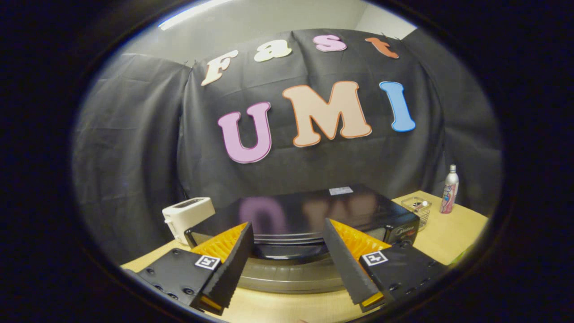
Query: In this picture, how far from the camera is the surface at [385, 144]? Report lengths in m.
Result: 0.56 m
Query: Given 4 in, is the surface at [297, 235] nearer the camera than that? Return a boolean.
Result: false
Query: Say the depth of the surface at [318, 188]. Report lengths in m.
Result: 0.64 m
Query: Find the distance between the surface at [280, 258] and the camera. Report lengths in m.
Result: 0.13 m
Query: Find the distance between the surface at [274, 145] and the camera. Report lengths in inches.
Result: 25 in
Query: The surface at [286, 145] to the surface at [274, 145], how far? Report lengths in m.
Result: 0.06 m
